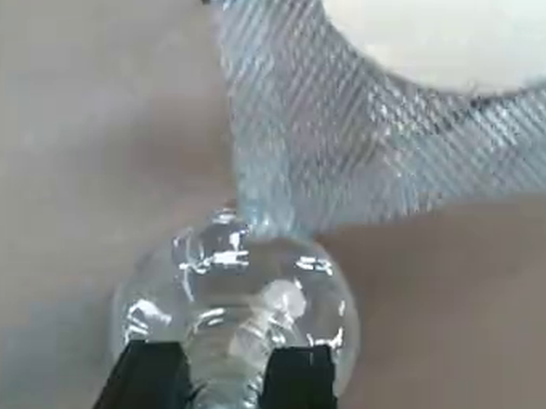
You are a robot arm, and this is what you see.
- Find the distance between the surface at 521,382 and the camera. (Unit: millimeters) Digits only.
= 294
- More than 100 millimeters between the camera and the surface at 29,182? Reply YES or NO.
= YES
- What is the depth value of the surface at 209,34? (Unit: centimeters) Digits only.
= 25.9
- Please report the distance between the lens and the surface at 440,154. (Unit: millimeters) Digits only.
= 143
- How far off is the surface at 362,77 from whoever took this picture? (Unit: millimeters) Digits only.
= 139
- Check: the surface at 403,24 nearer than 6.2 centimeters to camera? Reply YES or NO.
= NO
